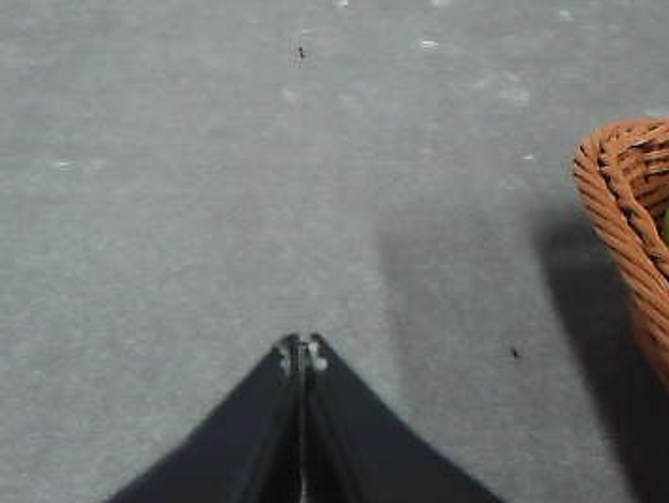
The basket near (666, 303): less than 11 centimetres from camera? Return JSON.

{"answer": false}

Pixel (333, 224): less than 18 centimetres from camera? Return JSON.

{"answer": false}

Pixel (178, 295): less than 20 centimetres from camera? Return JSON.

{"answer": false}

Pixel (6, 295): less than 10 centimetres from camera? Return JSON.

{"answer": false}

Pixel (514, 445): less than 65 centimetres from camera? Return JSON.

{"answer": true}

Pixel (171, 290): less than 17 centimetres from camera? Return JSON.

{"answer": false}

